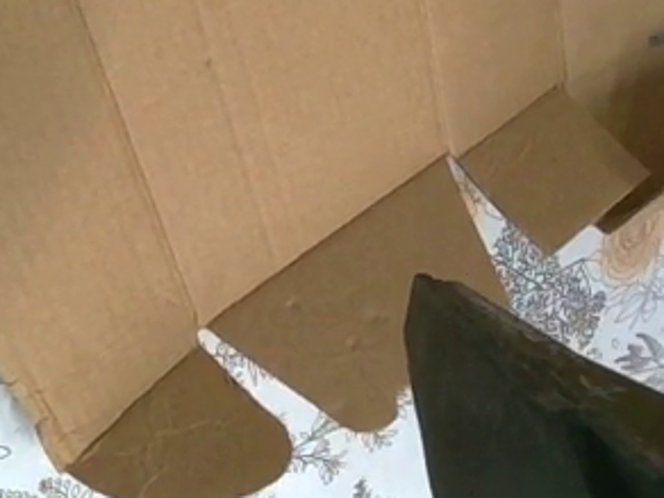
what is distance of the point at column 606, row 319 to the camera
38.2 cm
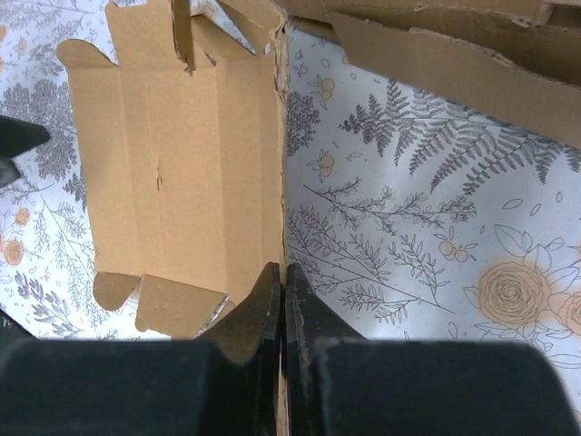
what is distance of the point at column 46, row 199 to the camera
40.0 cm
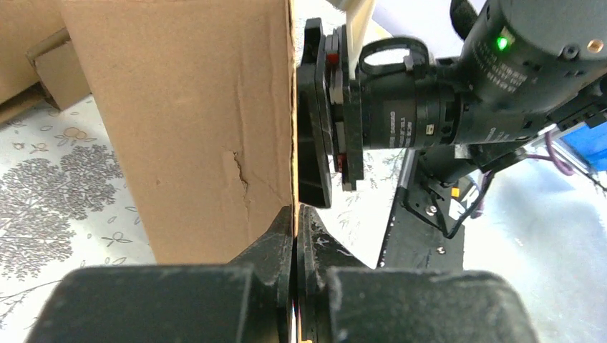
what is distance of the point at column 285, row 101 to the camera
12.9 cm
